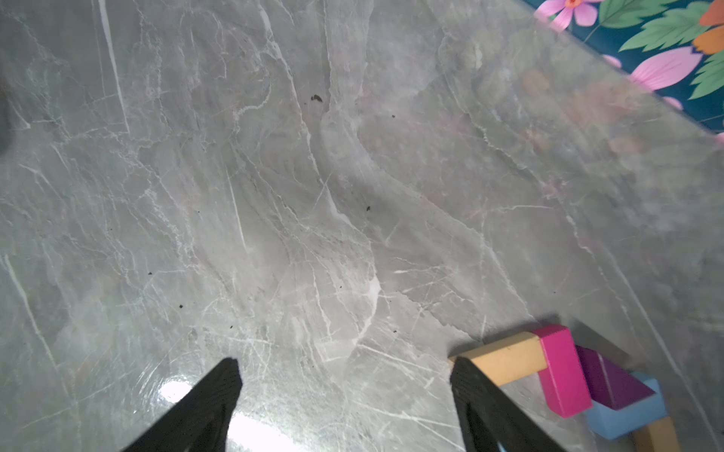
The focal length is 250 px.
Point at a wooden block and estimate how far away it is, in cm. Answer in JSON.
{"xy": [511, 358], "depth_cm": 20.4}
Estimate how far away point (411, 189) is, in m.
0.227
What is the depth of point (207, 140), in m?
0.211
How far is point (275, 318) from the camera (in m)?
0.199
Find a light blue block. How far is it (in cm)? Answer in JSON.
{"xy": [612, 422], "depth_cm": 20.6}
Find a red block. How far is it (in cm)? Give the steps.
Location: (564, 385)
Opposite edges: (539, 377), (580, 364)
Span in pixels = √((580 − 539)² + (377 − 364)²) = 43 px
Physical span ≈ 3.3 cm
Depth = focal length × physical span / span in pixels = 250 × 3.3 / 43 = 19.2 cm
